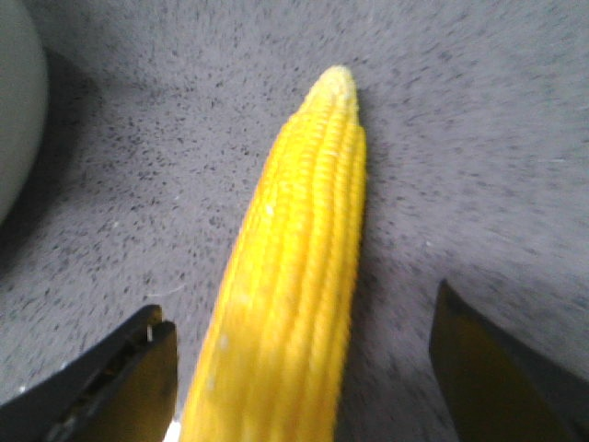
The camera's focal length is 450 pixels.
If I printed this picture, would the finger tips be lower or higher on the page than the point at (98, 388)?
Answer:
In the picture, the finger tips appear higher than the point at (98, 388).
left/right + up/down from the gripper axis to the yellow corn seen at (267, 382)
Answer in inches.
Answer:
It's 0.4 inches to the left and 1.1 inches down in the gripper's frame.
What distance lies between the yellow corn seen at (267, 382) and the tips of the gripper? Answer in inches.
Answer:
Close to 1.4 inches.
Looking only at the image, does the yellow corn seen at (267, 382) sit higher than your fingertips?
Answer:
No.
